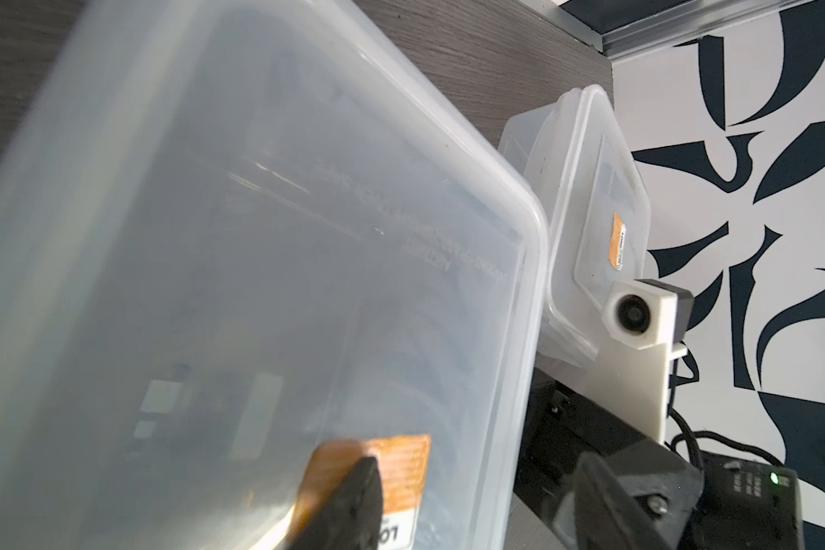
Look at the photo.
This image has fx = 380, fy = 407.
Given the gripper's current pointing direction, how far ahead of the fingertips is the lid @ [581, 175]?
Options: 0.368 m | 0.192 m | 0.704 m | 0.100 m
0.192 m
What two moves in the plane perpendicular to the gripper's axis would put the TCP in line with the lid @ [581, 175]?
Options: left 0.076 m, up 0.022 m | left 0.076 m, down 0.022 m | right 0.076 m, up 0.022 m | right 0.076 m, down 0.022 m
right 0.076 m, up 0.022 m
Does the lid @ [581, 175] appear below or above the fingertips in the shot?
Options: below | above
above
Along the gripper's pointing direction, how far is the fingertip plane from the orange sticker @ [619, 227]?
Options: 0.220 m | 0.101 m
0.220 m
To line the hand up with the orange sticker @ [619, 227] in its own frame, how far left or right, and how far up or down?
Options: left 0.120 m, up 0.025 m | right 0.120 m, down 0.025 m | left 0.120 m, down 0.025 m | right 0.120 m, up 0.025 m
right 0.120 m, down 0.025 m
